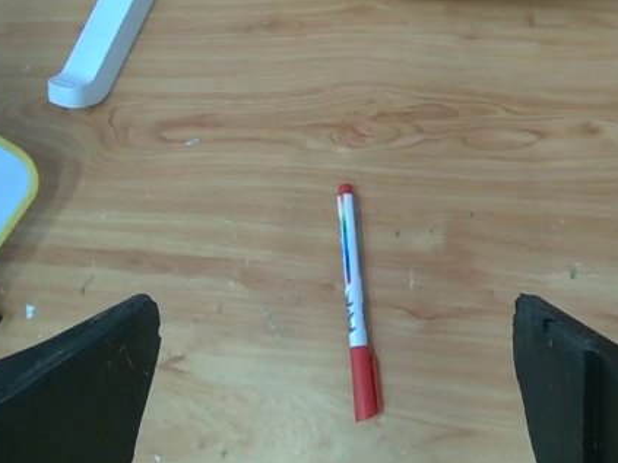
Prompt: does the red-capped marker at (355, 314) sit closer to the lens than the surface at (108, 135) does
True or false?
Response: true

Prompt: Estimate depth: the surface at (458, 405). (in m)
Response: The camera is 0.344 metres from the surface at (458, 405).

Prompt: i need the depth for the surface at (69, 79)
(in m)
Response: I'd say 0.456 metres.

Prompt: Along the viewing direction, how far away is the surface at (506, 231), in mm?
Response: Its depth is about 359 millimetres.

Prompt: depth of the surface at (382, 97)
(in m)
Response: The surface at (382, 97) sits about 0.405 metres away.

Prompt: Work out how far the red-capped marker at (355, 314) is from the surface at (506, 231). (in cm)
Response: ~10.0 centimetres

